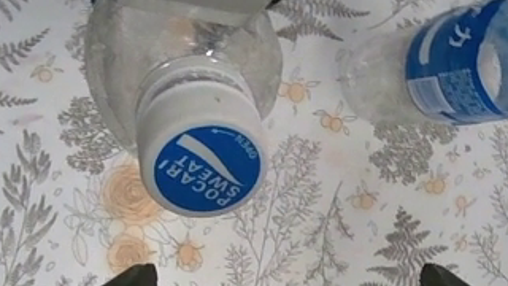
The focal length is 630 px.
Operator: If a sensor reports each object's distance from the lens in meters, which reading would be lower, the blue-labelled bottle seen at <497, 57> or the labelled bottle seen at <183, 88>?
Robot: the labelled bottle
Operator: Between the claim that the labelled bottle seen at <183, 88> is further left than the blue-labelled bottle seen at <497, 57> and the claim that the blue-labelled bottle seen at <497, 57> is further left than the labelled bottle seen at <183, 88>, which is correct, the second claim or the first claim?
Robot: the first claim
Operator: If the labelled bottle seen at <183, 88> is dragged toward the blue-labelled bottle seen at <497, 57>, which side of the labelled bottle seen at <183, 88> trails, right or left?
Robot: left
